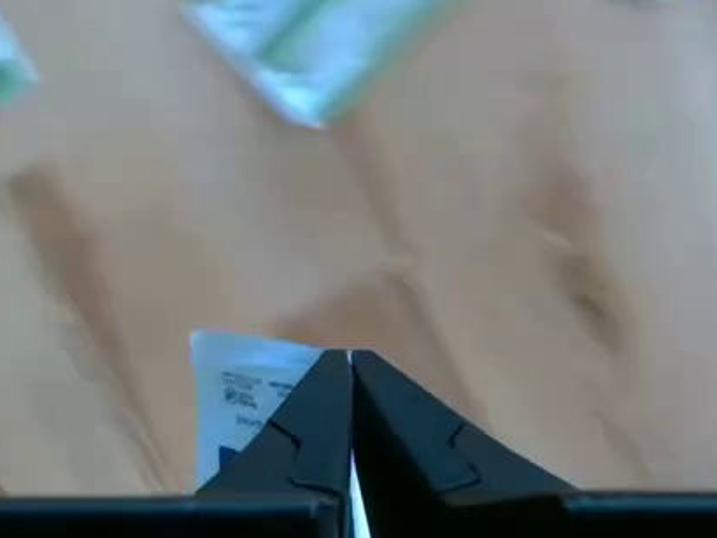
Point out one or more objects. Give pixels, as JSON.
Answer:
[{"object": "white packet", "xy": [241, 395]}]

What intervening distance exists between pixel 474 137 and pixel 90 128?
0.333 feet

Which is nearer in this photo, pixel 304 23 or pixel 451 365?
pixel 304 23

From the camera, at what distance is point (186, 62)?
0.142 metres

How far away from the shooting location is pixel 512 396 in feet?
0.566

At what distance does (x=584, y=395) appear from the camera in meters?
0.175

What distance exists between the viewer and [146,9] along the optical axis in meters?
0.138

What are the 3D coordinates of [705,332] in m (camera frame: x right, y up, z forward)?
(0.101, -0.019, 0.176)

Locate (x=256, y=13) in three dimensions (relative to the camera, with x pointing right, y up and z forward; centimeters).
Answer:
(-2.6, 6.5, 14.2)

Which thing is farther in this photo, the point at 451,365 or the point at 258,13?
the point at 451,365

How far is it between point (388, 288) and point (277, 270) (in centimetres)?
3.1

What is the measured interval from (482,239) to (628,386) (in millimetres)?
65

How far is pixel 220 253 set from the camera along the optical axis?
15.3cm

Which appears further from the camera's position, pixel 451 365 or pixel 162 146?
pixel 451 365

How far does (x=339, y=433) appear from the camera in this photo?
71 mm

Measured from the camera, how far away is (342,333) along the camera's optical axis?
0.162m

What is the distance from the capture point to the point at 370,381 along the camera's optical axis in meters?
0.089

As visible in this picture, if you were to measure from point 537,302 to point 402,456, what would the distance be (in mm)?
110
